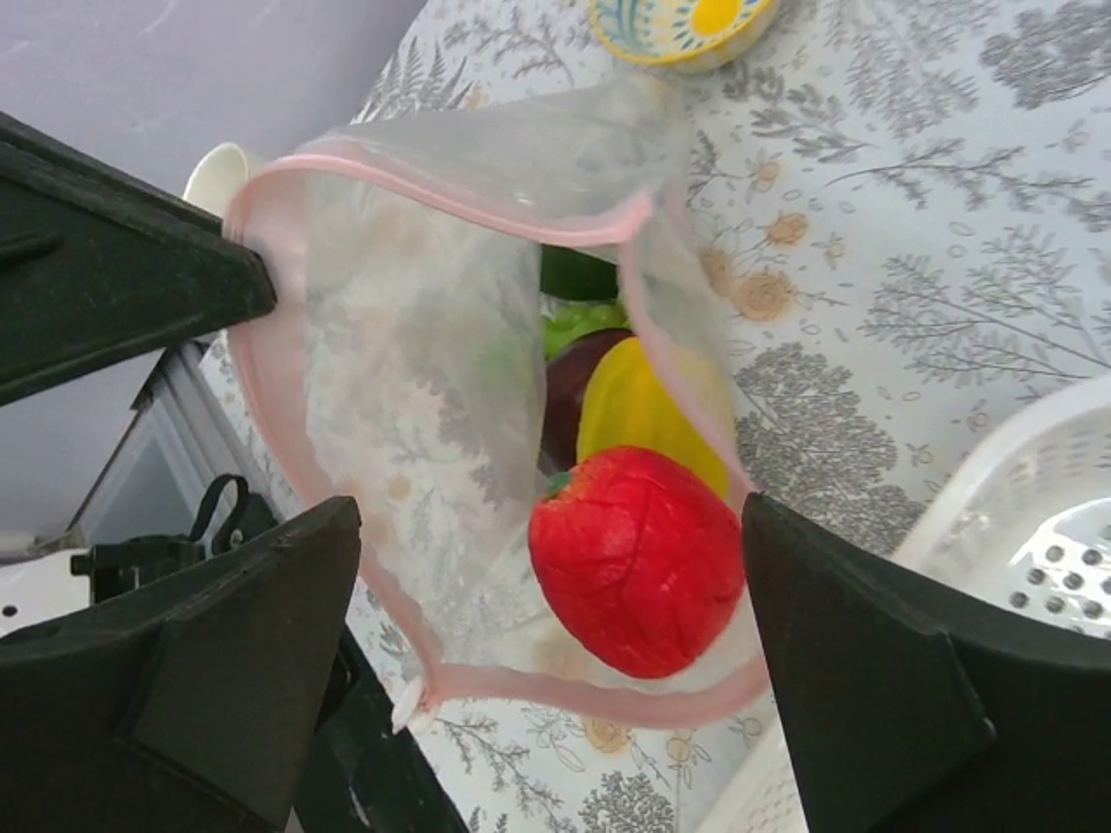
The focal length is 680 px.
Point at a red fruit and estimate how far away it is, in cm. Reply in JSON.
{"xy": [634, 545], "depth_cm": 18.4}
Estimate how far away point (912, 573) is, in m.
0.10
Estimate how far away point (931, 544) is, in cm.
23.1
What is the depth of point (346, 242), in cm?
14.1
